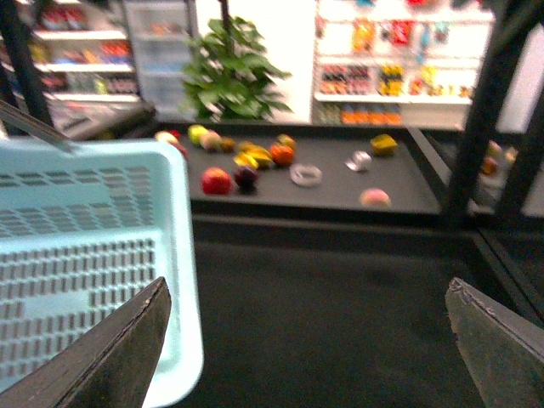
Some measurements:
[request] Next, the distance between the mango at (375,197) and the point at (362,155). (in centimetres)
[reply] around 30.5 cm
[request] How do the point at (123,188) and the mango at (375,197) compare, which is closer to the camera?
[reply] the point at (123,188)
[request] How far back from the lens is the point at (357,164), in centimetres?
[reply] around 122.2 cm
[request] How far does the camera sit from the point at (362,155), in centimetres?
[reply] around 122.1 cm
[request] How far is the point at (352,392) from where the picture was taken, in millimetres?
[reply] around 519 mm
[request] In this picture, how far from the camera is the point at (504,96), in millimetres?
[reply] around 632 mm
